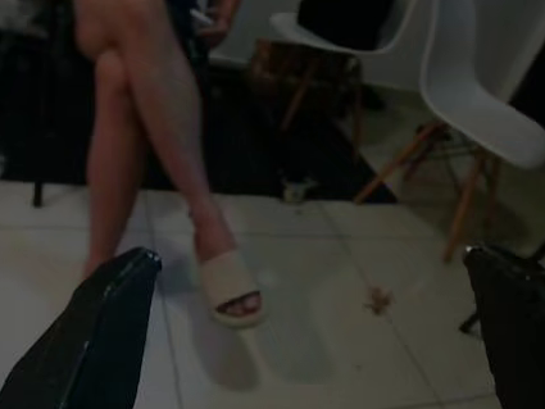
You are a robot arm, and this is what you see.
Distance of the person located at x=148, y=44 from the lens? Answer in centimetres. Its depth is about 88.2 cm.
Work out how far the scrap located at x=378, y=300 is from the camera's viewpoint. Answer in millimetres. About 1356 mm from the camera.
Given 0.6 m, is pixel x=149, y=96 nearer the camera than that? No.
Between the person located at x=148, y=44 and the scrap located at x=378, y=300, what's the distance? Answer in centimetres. Looks like 85.7 cm.
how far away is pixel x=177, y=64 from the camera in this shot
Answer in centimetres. Estimated at 91.6 cm.
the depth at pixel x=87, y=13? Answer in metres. That's 0.955 m.
